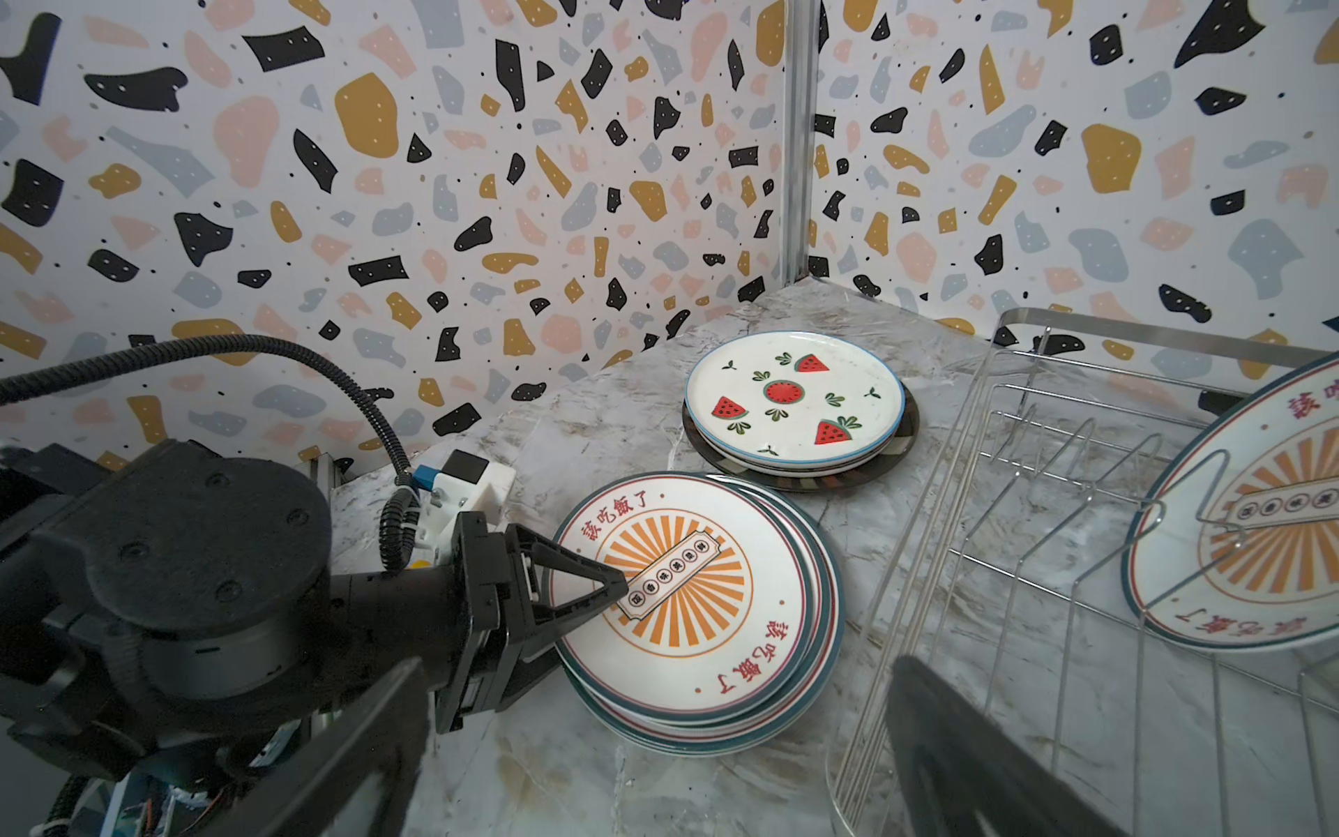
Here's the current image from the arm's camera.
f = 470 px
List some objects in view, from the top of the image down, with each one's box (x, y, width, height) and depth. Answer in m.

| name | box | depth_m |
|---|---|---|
| metal wire dish rack | [826, 309, 513, 528] | 0.332 |
| dark brown plate | [681, 386, 238, 106] | 0.407 |

